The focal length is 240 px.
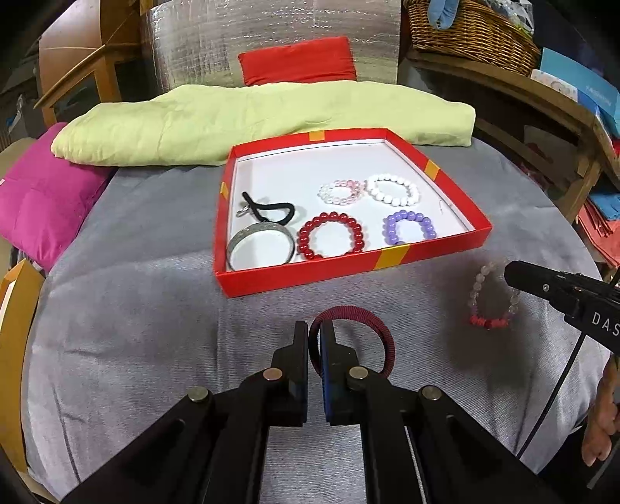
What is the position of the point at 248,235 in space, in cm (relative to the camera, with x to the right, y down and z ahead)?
(-6.0, -3.0, 22.8)

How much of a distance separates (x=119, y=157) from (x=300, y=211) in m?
0.351

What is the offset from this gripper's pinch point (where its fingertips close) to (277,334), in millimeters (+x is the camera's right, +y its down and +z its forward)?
(-23, 15, 36)

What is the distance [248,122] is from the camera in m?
0.332

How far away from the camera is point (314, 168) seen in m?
0.307

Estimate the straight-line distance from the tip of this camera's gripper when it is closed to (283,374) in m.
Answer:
0.051

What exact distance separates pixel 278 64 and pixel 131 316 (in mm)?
883

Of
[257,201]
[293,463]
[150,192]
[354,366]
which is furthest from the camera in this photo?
[150,192]

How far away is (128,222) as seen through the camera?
0.890 ft

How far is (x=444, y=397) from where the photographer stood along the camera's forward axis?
0.201ft

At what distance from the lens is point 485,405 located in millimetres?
115

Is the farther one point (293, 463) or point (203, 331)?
point (203, 331)

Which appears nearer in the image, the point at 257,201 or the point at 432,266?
the point at 432,266

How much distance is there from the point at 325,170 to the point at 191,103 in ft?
1.123

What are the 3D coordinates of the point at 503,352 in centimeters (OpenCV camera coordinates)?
(15.9, 7.1, 13.7)

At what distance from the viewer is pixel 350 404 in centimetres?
7.0

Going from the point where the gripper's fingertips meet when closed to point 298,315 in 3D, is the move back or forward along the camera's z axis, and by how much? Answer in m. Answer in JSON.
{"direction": "forward", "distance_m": 0.045}

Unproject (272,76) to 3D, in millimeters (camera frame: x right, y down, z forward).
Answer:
(-131, -671, 638)

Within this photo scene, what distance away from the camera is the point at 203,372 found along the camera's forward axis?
0.148 metres

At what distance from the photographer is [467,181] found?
0.307 metres

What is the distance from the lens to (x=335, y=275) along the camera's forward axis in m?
0.191

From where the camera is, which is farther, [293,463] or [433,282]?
[433,282]

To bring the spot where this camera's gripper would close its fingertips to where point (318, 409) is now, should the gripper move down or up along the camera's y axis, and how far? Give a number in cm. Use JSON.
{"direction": "down", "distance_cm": 5.6}

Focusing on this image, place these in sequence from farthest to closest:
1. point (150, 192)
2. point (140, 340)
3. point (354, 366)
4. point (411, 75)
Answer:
point (411, 75) → point (150, 192) → point (140, 340) → point (354, 366)

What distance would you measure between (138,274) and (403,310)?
0.261m

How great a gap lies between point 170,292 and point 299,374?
17.0 cm

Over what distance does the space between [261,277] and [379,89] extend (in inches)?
18.64
